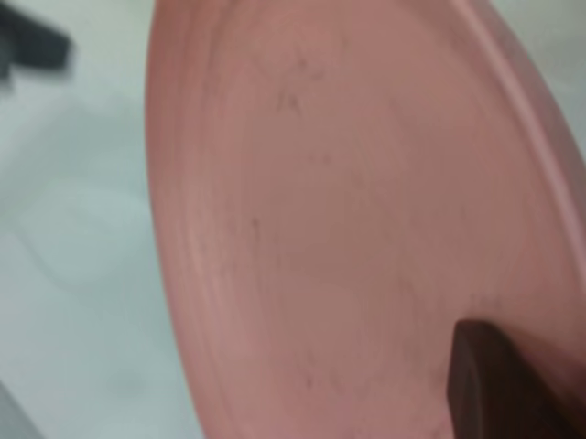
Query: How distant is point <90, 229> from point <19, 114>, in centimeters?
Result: That's roughly 16.7 cm.
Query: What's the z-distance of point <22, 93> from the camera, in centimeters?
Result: Somewhere near 51.5 cm.
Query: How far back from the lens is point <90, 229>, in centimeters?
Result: About 41.5 cm.
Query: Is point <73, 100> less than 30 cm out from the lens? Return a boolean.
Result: False
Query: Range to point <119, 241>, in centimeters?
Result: Somewhere near 39.7 cm.
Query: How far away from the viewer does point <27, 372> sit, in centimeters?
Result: Maybe 39.5 cm.
